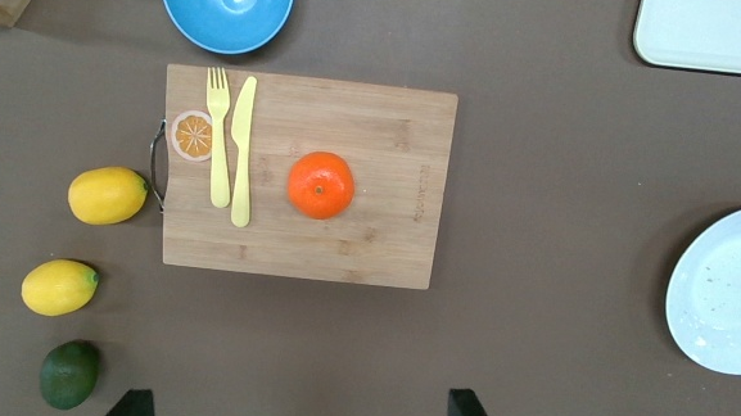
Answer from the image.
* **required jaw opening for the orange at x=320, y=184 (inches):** 2.8
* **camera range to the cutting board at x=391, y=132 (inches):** 22.6
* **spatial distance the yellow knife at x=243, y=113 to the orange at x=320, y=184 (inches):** 5.0
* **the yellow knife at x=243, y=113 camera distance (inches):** 22.3
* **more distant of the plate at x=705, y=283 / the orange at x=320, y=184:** plate
